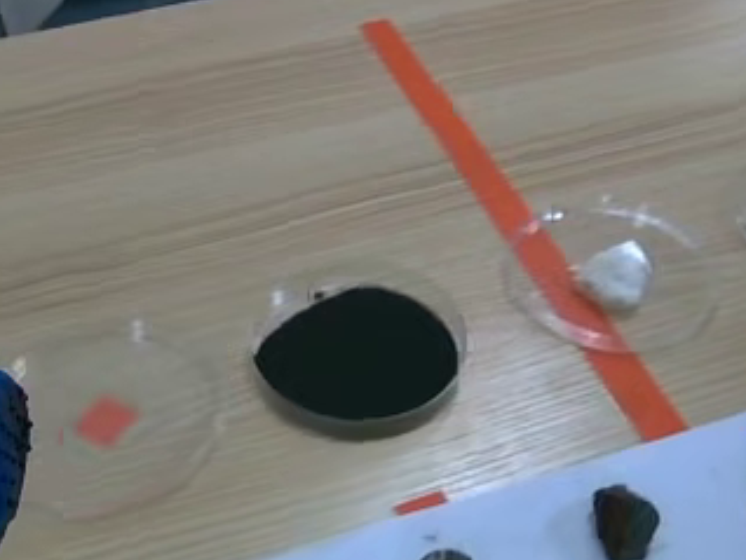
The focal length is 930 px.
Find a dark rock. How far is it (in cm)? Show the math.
Position in the image: (625, 516)
Edges: (594, 524), (658, 524)
Size in pixels = 658 − 594 = 64 px
Real size ≈ 2.1 cm
Distance from the camera = focal length × real size / size in pixels = 930 × 2.1 / 64 = 30.5 cm
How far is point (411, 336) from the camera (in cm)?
38.8
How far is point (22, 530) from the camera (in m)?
0.34
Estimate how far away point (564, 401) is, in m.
0.37
